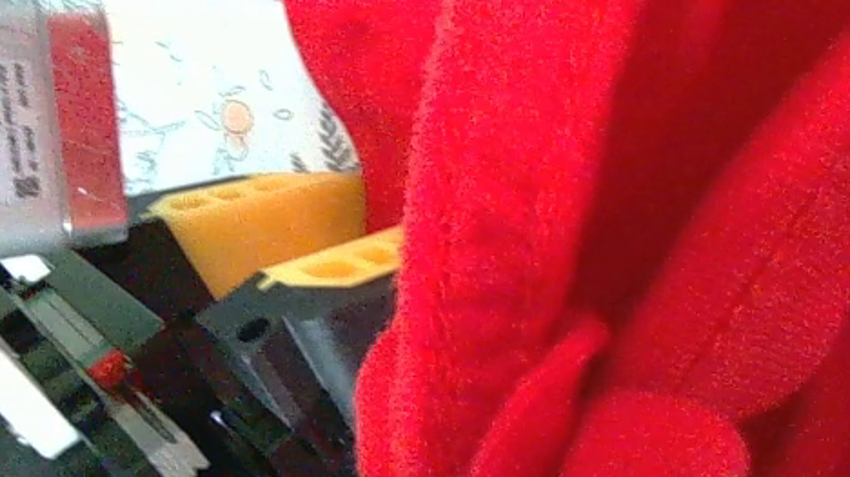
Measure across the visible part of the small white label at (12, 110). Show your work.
Real size ≈ 2.3 cm
Edge pixels: (6, 59), (25, 204)
Apparent size = √((25 - 6)² + (204 - 59)²) = 146 px
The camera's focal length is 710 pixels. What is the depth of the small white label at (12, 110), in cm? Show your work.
Depth = focal length · real size / apparent size = 710 · 2.3 / 146 = 11.2 cm
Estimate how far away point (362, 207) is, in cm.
21.5
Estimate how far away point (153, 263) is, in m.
0.174
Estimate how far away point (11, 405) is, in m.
0.133
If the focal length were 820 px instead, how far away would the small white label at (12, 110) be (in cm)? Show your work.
Depth = focal length · real size / apparent size = 820 · 2.3 / 146 = 12.9 cm
